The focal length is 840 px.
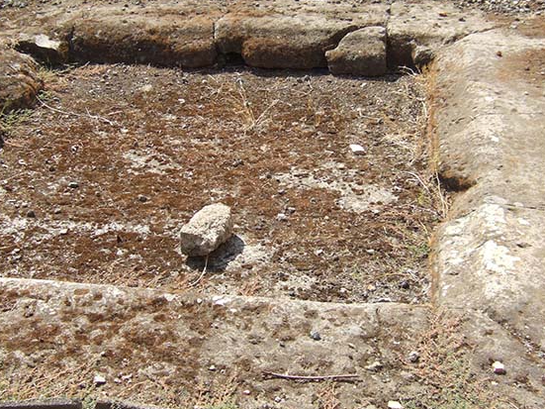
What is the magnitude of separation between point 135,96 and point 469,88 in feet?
8.23

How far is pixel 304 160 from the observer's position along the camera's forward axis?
5.66m

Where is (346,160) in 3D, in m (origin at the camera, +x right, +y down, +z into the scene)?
(0.50, -0.29, 5.65)

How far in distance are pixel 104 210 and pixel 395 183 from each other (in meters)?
1.85

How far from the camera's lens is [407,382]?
3.57 meters

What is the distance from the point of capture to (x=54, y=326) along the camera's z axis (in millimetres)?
3879

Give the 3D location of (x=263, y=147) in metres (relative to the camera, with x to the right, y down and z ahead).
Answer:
(-0.06, -0.40, 5.81)

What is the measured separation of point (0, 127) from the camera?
5.91 m

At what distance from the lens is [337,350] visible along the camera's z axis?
373 cm

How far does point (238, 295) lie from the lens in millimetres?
4190

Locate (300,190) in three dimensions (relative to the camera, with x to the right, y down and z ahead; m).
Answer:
(0.18, -0.09, 5.36)

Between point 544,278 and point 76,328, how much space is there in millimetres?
2228

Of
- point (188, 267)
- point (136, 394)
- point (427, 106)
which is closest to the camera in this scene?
point (136, 394)

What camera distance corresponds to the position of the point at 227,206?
200 inches

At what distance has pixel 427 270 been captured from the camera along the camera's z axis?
15.2 feet

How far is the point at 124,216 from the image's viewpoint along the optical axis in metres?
5.12

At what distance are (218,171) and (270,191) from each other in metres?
0.43

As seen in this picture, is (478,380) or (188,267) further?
(188,267)

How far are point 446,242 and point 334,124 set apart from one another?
1742 millimetres

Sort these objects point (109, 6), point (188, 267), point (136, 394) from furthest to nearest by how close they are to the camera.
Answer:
point (109, 6) → point (188, 267) → point (136, 394)

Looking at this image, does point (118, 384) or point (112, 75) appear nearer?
point (118, 384)

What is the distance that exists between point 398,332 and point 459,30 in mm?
3462
